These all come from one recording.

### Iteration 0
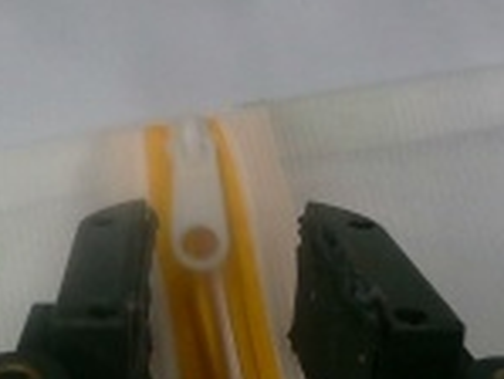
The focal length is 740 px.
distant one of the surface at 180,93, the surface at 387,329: The surface at 180,93.
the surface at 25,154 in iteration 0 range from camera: 12 cm.

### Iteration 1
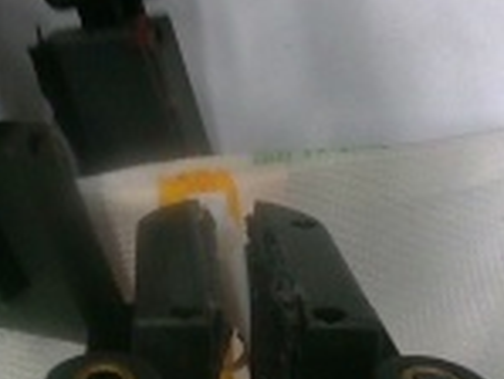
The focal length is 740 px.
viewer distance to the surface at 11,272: 11 cm.
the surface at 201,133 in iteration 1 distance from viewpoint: 13 cm.
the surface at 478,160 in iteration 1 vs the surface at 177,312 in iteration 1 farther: The surface at 478,160 in iteration 1.

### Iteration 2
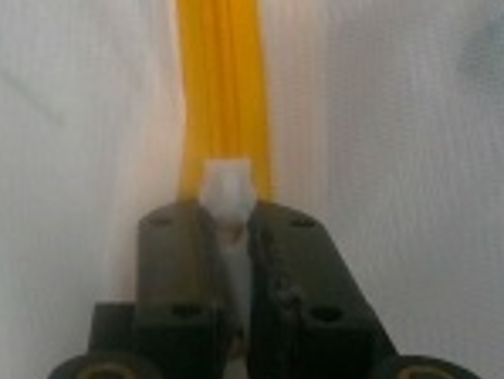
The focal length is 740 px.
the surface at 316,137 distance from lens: 11 cm.
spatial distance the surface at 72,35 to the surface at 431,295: 6 cm.
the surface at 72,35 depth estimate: 10 cm.
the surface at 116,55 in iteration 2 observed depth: 10 cm.
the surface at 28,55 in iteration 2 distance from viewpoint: 10 cm.
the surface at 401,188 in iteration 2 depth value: 11 cm.
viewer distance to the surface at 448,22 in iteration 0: 15 cm.
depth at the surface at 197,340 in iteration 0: 9 cm.
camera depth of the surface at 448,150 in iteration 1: 16 cm.
